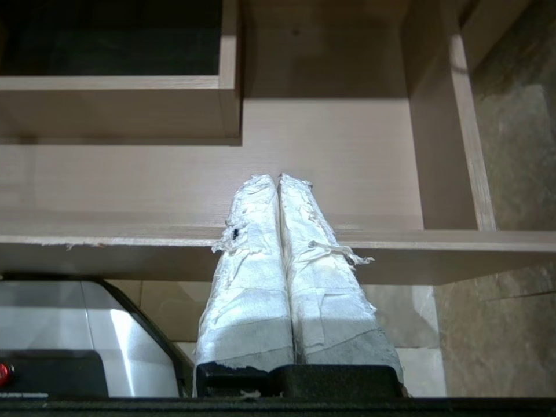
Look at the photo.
**Estimate how far from the lens the silver-lidded bin @ column 28, row 325 is. I need it in centimetres.**
around 44.0cm

**Report the depth value at the spot at pixel column 114, row 238. I need it in centimetres.**
around 27.0cm

**So how far away from us is the spot at pixel column 193, row 39 in this picture in centimetres?**
around 61.7cm

**Check whether the distance from the camera to the spot at pixel column 80, row 278 is below 100cm.**
yep

